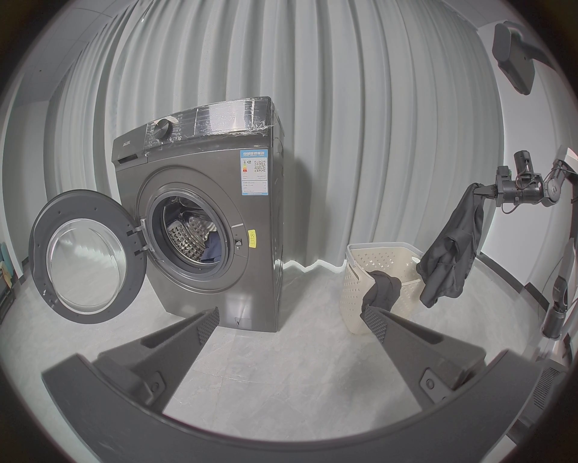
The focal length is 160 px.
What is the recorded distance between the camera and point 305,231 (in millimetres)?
976

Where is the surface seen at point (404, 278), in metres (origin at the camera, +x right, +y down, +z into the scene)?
(0.612, 0.255, 0.691)

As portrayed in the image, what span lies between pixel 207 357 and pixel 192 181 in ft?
2.197

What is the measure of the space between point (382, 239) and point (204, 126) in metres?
1.187

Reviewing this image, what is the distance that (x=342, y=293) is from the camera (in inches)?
28.27

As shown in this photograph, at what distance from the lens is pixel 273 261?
0.461m

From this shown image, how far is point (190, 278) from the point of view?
51.2 cm

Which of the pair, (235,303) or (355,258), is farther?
(355,258)

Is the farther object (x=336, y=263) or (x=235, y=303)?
(x=336, y=263)

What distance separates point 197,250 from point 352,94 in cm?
117.3

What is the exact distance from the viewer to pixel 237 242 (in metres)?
0.440

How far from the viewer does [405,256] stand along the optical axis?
688 millimetres

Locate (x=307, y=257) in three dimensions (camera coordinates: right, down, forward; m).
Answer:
(0.127, 0.183, 1.036)

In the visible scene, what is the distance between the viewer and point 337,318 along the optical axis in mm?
699

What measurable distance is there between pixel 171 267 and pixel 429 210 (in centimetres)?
164.0

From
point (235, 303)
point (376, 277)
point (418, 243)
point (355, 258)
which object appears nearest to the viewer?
point (376, 277)

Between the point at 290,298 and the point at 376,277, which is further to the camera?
the point at 290,298

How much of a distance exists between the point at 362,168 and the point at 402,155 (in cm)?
28.4

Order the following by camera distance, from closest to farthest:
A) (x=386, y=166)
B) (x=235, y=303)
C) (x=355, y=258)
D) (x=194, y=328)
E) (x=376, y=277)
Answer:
(x=194, y=328)
(x=376, y=277)
(x=235, y=303)
(x=355, y=258)
(x=386, y=166)

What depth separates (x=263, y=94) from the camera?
27.08 inches

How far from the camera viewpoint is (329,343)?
1.893 feet

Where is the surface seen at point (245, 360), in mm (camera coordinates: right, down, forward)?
(-174, 520, 501)

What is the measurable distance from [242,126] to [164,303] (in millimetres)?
843
